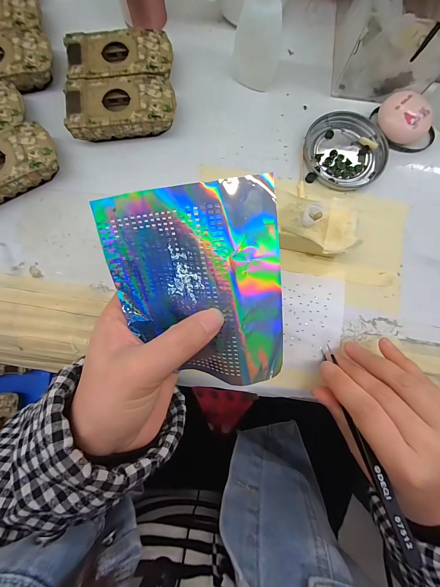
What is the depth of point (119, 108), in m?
0.234
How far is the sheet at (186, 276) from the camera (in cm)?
16.0
